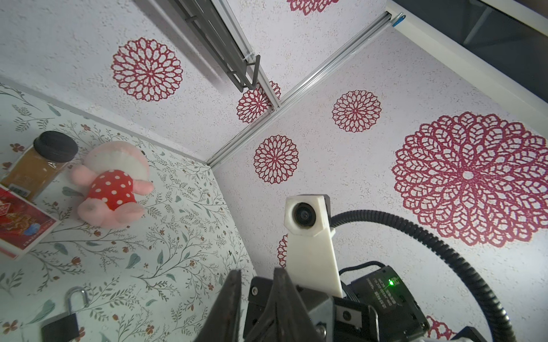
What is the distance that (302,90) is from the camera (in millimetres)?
832

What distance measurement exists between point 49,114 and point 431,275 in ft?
3.443

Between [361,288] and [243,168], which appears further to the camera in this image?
[243,168]

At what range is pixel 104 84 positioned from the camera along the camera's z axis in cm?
48.8

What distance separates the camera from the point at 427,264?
0.581 metres

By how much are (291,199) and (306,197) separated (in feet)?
0.046

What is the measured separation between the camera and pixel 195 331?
0.397 meters

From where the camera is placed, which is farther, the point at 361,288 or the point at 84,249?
the point at 84,249

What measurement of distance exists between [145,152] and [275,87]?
0.531 m

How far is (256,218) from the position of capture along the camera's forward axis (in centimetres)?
82.8

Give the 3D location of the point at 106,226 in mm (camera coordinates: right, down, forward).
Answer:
(-270, 95, 343)

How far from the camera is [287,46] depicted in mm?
654

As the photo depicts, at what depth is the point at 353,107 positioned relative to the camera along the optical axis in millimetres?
757

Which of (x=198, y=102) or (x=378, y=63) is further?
(x=378, y=63)

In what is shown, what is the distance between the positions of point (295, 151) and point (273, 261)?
0.429 metres

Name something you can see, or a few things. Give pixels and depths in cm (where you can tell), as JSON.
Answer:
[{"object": "red box", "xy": [20, 228]}, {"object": "padlock", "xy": [60, 327], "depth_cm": 24.1}]

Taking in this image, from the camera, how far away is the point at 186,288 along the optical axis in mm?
433

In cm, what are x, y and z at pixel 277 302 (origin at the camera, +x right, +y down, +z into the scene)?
(0.7, 4.6, 7.0)
